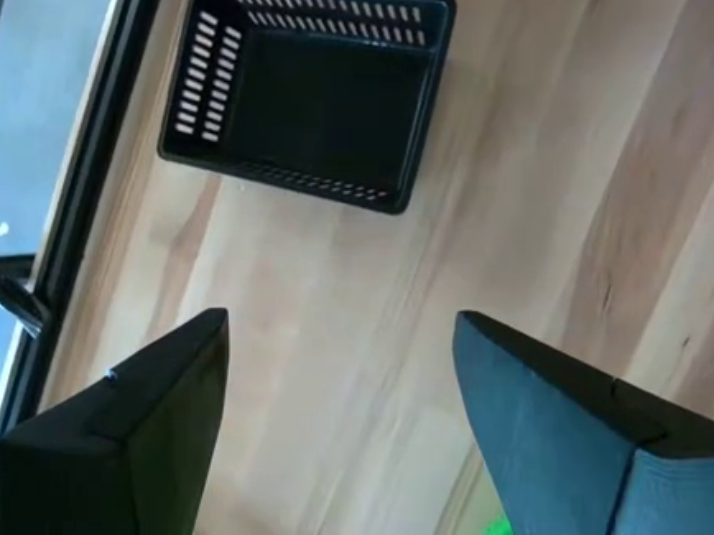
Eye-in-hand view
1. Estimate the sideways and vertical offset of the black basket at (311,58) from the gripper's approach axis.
0.6 cm to the left, 5.0 cm up
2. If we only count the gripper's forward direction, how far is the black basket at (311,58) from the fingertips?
27.1 cm
